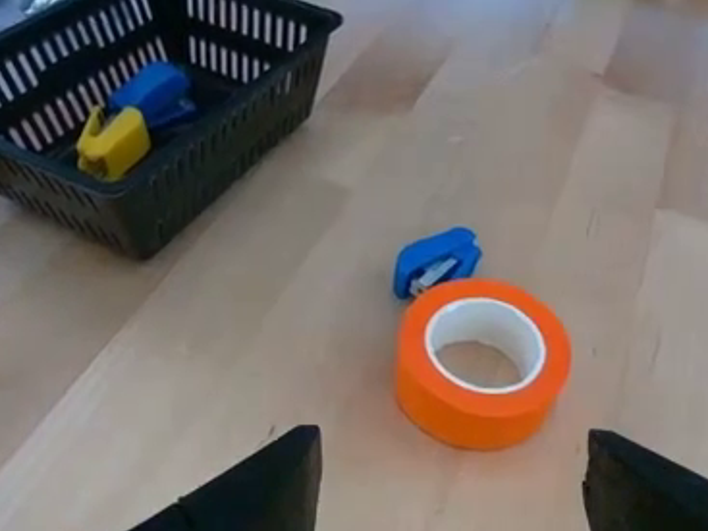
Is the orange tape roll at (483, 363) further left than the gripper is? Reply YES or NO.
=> NO
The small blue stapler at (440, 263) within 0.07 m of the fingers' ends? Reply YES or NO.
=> NO
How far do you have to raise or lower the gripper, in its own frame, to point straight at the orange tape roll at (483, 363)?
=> 3.5 cm down
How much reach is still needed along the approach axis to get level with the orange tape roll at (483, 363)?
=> roughly 13.3 cm
